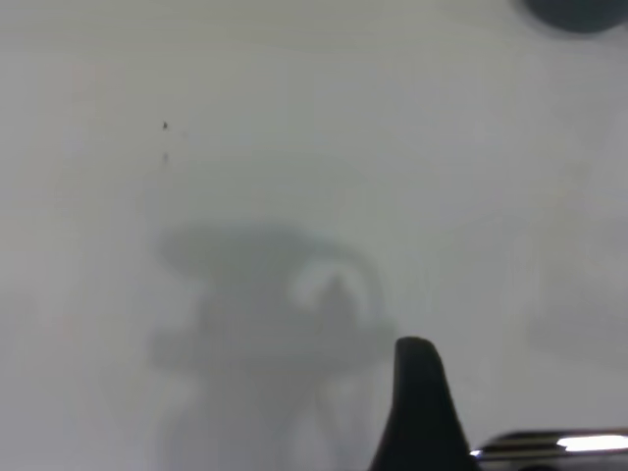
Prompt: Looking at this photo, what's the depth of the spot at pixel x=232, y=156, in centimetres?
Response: approximately 41.4 centimetres

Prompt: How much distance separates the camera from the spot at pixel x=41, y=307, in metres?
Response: approximately 0.404 metres

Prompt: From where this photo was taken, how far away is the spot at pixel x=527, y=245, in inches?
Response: approximately 16.5 inches

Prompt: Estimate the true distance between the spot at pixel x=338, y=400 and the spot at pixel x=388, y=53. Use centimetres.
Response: approximately 24.4 centimetres

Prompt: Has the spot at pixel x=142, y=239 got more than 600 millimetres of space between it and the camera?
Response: no

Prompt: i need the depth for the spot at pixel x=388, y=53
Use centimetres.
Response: approximately 42.4 centimetres

